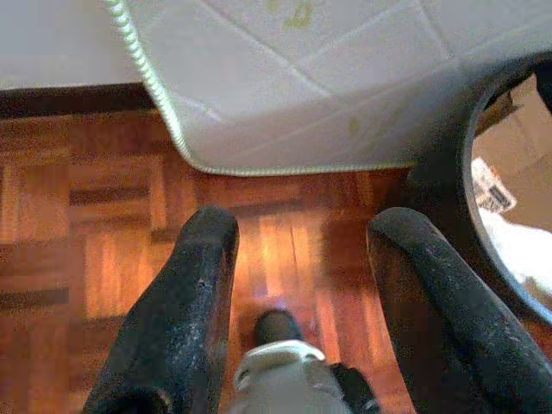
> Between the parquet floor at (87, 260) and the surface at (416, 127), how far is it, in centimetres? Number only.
52.5
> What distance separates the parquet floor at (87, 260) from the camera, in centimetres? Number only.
55.1
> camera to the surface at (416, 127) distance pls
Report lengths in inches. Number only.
18.0
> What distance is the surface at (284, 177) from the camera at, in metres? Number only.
0.608
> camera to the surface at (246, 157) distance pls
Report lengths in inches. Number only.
19.9
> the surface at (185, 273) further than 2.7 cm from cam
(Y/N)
Y
